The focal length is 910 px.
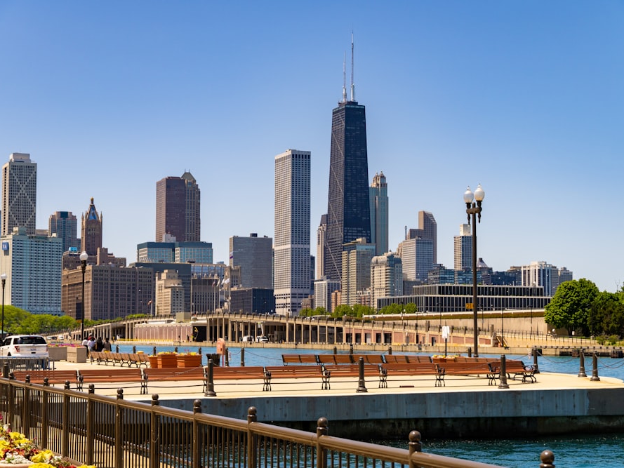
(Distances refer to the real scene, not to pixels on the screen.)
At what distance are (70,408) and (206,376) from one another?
54.7ft

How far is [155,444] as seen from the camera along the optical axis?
41.0 ft

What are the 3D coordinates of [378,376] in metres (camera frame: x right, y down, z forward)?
(2.79, 5.96, 37.88)

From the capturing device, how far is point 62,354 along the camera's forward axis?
62.1 m

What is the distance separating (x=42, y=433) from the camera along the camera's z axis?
17.7 metres

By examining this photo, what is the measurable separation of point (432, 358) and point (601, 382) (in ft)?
37.5

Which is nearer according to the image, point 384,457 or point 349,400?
point 384,457

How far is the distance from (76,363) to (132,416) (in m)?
46.7

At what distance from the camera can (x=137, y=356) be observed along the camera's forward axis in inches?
1826

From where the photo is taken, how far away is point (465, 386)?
33.4 metres

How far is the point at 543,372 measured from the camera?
42.7 metres

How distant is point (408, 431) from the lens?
30387mm

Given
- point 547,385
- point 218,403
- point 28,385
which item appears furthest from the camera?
point 547,385

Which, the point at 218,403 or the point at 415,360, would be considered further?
the point at 415,360

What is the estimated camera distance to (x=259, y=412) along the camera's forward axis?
2816cm

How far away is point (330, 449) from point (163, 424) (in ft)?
15.1

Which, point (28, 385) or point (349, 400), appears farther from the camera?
point (349, 400)

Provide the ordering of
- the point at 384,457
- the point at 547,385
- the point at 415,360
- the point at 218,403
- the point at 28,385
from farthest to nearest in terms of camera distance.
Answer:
the point at 415,360, the point at 547,385, the point at 218,403, the point at 28,385, the point at 384,457

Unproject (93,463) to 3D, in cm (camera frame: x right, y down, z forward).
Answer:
(-372, 391, 1546)

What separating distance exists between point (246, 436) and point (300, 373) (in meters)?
25.3

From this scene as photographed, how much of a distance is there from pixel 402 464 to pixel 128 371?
27.4 meters

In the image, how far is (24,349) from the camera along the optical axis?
54.3 m

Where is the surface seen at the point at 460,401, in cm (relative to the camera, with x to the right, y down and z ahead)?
(505, 571, 3080)
